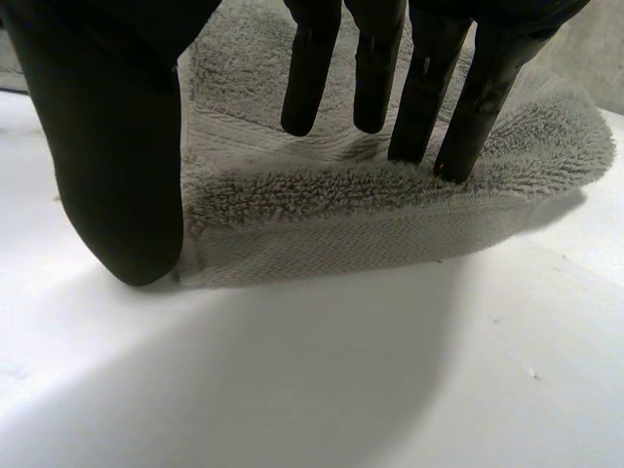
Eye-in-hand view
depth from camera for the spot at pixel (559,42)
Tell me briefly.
About 562 millimeters.
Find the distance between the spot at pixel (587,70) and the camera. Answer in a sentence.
It's roughly 552 millimeters from the lens.
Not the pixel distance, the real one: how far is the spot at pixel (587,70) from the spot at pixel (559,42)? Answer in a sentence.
I get 58 millimeters.
